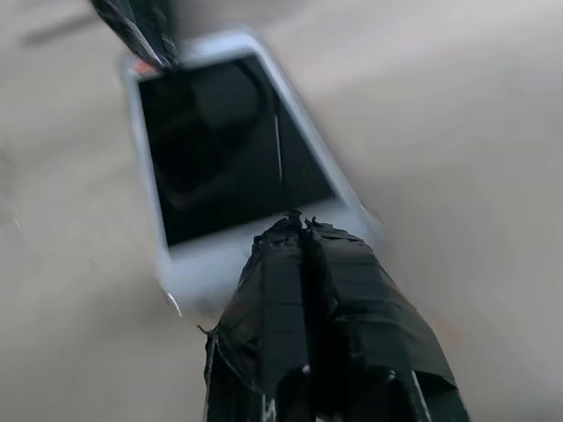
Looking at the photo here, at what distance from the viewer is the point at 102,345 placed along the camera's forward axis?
0.111 m

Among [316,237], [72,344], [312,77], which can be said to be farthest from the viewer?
[312,77]

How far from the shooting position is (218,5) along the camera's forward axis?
0.649 feet

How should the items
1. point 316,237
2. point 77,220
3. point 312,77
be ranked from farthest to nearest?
point 312,77
point 77,220
point 316,237

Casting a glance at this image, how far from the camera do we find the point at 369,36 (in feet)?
0.601

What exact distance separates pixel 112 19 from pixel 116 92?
27 mm

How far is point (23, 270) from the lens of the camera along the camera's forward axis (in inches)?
4.91

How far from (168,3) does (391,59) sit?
3.64 inches

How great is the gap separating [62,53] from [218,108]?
0.278 ft

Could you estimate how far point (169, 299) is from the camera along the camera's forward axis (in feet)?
0.386

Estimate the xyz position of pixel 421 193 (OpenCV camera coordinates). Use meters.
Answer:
(0.045, -0.006, 0.137)

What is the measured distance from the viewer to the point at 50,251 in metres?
0.128

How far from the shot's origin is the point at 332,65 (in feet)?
0.567

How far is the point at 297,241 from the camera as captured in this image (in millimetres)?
87

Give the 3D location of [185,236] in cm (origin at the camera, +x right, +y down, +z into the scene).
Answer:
(-2.9, 0.8, 12.7)

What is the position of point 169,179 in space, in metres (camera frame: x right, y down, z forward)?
(-0.038, -0.011, 0.139)

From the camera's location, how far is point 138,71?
0.169 meters

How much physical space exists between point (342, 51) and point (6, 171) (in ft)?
0.462

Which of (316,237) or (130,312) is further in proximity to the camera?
(130,312)

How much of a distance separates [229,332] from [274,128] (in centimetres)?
10.1

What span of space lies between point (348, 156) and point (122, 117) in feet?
0.285

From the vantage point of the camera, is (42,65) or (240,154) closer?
(240,154)

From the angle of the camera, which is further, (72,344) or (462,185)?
(462,185)
